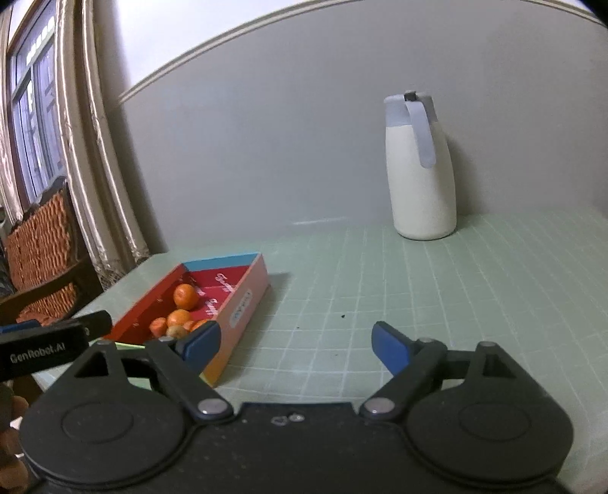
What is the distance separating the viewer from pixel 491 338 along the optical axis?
238 mm

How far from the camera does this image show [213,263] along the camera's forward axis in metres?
0.485

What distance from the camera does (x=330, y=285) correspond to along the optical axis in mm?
427

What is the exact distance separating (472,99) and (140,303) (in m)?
0.729

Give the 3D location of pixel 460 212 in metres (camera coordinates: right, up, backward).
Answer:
(0.363, 0.104, -0.547)

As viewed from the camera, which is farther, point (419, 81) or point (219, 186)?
point (219, 186)

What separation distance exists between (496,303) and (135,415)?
365 mm

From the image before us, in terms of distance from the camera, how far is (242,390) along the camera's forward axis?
0.883 ft

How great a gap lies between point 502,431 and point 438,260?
0.415 meters

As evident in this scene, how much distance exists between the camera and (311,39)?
0.485m

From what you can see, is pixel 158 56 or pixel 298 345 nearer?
pixel 298 345

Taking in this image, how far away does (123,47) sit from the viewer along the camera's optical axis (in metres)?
0.612

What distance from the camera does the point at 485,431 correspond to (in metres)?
0.041

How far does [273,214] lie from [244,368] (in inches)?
18.24

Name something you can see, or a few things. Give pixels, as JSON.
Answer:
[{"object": "white jug", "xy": [420, 167]}]

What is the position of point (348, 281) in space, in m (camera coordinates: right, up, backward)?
(0.078, -0.033, -0.424)

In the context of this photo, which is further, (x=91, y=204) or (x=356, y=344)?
(x=91, y=204)

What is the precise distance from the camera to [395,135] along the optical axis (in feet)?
1.417
